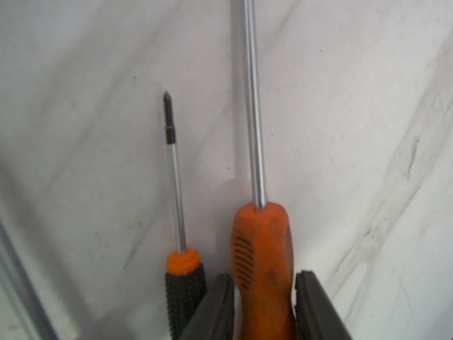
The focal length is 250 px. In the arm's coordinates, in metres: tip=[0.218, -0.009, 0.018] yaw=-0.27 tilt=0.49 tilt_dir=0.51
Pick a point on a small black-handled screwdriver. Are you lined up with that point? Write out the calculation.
Small black-handled screwdriver: at (182, 289)
Going straight down, the gripper lands at: (265, 289)
Offset right in the picture: about -0.030 m
Offset up in the picture: about 0.007 m
Picture right, in the arm's axes = (cos(yaw), sin(yaw)) = (cos(-0.27), sin(-0.27)) = (0.964, -0.267)
Picture up, in the arm's axes = (-sin(yaw), cos(yaw)) = (0.267, 0.964)
Move = offset right * picture right + offset up * picture up = -0.030 * (0.964, -0.267) + 0.007 * (0.267, 0.964) = (-0.027, 0.015) m
New position = tip + move = (0.218, -0.009) + (-0.027, 0.015) = (0.191, 0.006) m
Length of the move = sqrt((-0.027)^2 + 0.015^2) = 0.031 m
Lined up (within 0.02 m)? 0.031 >= 0.02, so no
